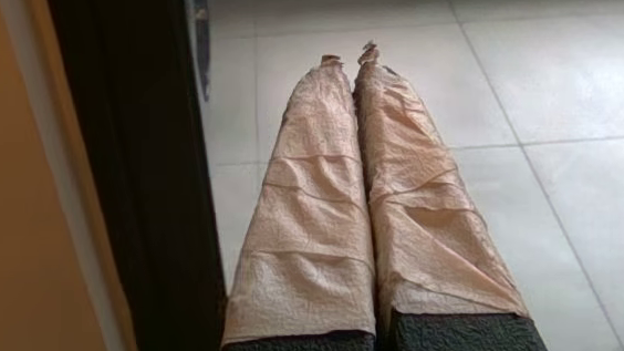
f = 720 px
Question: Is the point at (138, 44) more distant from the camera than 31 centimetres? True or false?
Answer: true

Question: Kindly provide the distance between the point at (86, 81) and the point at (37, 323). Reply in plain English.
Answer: roughly 20.3 centimetres

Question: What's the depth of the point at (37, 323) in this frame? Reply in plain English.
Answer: The camera is 58.5 centimetres from the point at (37, 323).

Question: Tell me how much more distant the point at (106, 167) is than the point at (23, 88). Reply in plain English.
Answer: by 15.5 centimetres

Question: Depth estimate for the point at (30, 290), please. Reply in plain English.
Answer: About 56.0 centimetres.

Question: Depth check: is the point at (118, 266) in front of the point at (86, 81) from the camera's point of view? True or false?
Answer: false

